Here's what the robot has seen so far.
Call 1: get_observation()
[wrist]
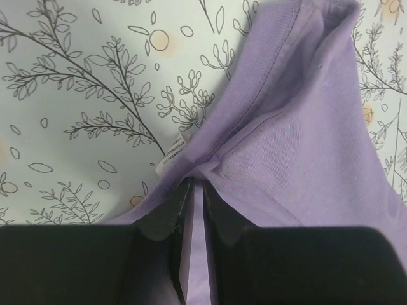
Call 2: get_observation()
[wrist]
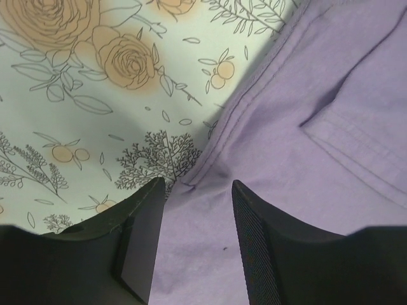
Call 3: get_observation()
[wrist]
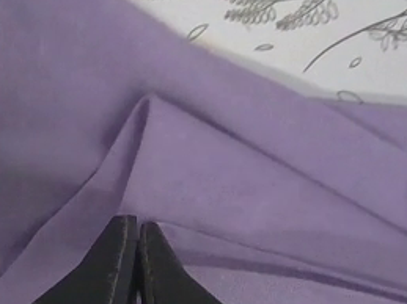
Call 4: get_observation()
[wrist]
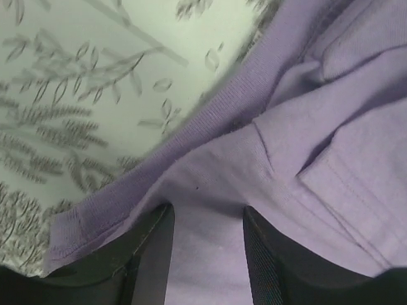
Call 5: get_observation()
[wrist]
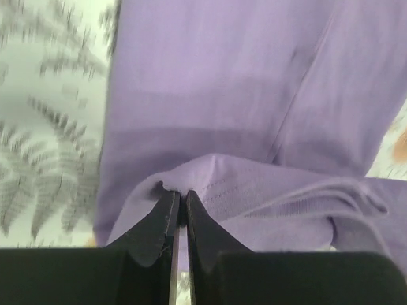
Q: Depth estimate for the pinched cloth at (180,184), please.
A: 16.0 centimetres.
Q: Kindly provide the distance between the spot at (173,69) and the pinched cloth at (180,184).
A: 6.8 centimetres.
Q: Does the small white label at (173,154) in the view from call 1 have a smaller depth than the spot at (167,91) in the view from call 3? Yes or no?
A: Yes.
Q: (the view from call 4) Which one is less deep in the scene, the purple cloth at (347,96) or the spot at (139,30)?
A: The spot at (139,30).
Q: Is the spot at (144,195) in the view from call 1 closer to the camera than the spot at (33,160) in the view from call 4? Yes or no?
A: No.
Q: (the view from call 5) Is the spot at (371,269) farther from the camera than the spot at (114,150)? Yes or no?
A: No.
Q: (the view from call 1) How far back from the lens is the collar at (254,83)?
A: 13.9 centimetres.
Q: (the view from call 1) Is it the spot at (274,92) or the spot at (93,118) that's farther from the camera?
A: The spot at (274,92).
